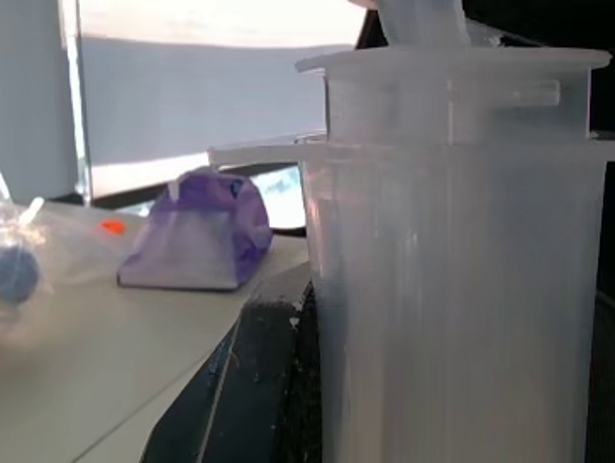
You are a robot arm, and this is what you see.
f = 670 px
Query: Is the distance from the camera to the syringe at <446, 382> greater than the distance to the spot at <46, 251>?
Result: no
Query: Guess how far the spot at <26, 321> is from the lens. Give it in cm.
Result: 50.0 cm
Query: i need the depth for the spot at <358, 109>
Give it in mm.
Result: 77 mm
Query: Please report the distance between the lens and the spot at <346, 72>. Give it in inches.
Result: 3.0 in
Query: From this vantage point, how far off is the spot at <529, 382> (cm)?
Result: 7.6 cm
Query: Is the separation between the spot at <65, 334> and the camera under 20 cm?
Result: no
